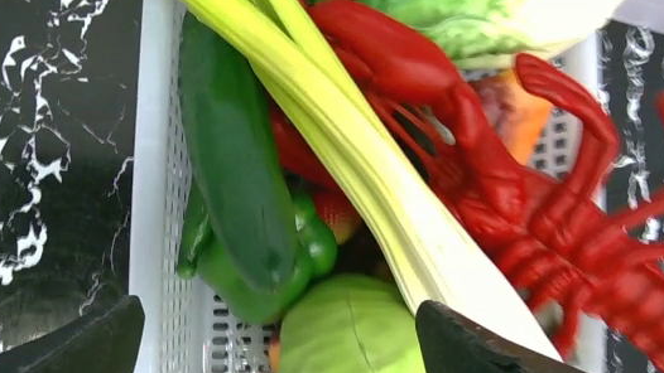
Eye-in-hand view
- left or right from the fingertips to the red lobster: Right
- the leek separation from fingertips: 9 cm
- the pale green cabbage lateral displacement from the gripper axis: Right: 3 cm
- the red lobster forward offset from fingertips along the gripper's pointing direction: 9 cm
